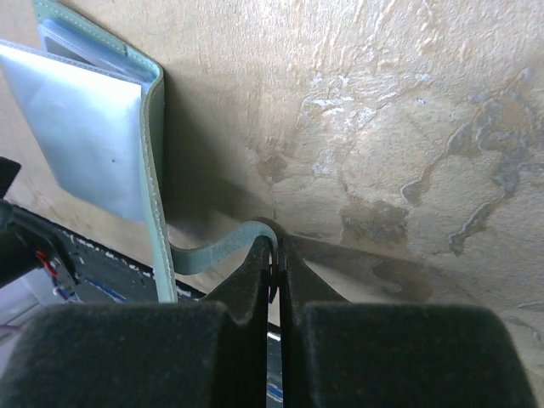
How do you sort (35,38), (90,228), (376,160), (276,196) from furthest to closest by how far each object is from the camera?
1. (90,228)
2. (35,38)
3. (276,196)
4. (376,160)

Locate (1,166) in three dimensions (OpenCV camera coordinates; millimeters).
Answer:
(-162, -25, 193)

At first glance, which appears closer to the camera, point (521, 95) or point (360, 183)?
point (521, 95)

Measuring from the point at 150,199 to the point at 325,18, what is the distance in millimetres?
81

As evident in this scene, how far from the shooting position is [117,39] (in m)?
0.14

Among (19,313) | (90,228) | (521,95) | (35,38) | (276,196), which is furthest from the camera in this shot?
(19,313)

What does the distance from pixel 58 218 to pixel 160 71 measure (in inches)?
11.19

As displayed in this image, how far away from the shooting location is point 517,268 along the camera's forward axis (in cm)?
9.7

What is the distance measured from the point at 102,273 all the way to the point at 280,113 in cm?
30.0

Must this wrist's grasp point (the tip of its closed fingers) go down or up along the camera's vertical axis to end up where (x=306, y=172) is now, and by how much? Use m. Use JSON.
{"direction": "up", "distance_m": 0.029}

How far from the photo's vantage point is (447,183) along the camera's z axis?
0.10m

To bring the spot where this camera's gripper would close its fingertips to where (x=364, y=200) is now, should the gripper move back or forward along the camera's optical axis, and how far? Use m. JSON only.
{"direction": "back", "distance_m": 0.033}

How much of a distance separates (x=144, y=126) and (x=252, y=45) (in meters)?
0.05

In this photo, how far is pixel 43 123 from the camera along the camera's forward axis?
0.537 feet

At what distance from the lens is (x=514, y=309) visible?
0.10 meters

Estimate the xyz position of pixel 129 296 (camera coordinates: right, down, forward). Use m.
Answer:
(-0.143, 0.085, 0.321)

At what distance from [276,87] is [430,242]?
2.89 inches

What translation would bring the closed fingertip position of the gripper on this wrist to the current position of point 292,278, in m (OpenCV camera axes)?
(0.005, 0.004, -0.054)

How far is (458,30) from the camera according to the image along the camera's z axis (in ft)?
0.25

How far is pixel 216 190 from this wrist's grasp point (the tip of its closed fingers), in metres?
0.04

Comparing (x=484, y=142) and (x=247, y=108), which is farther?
(x=247, y=108)

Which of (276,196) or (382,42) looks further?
(276,196)

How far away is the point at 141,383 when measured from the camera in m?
0.03

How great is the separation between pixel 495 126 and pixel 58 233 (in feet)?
1.34

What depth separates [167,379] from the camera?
30 millimetres

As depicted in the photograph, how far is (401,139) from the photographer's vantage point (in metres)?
0.10

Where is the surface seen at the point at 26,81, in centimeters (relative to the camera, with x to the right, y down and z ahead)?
(-11.1, -5.6, 14.6)
